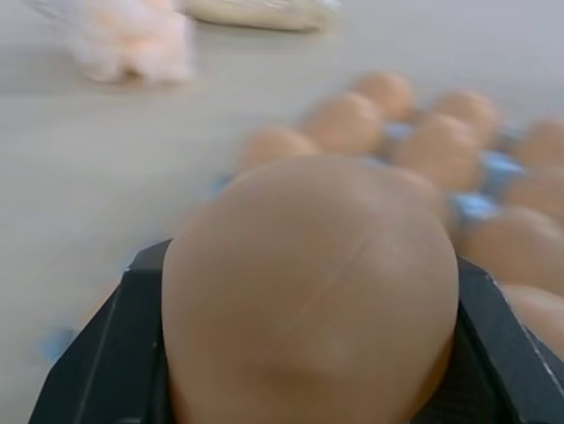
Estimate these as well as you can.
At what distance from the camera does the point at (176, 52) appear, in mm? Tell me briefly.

Maybe 366 mm.

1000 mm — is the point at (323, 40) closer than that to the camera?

yep

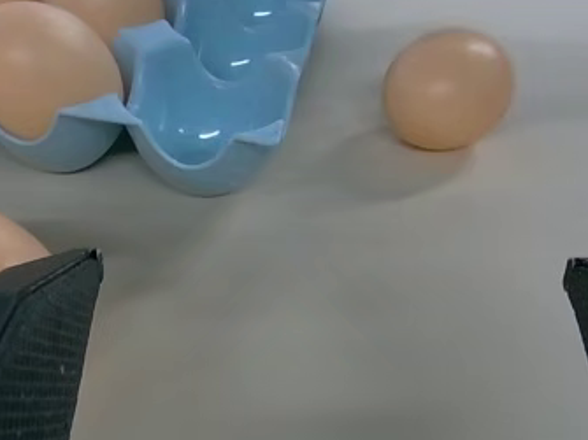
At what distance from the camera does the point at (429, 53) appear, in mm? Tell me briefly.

Maybe 219 mm.

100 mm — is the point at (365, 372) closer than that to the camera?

nope

